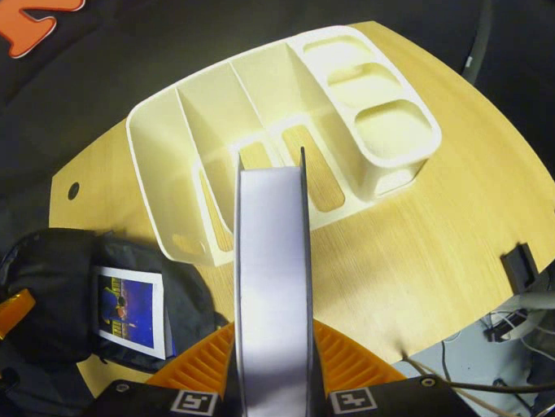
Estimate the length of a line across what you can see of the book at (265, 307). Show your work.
Actual span ≈ 3.1 cm
Edges: (235, 307), (311, 307)
Apparent span = 311 − 235 = 76 px
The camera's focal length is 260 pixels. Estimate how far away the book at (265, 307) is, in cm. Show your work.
Distance = focal length × actual span / apparent span = 260 × 3.1 / 76 = 10.6 cm
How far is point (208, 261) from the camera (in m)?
0.383
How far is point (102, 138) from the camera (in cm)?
61.4
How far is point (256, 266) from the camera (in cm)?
10.6
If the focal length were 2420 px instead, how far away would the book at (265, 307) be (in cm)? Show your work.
Distance = focal length × actual span / apparent span = 2420 × 3.1 / 76 = 98.7 cm
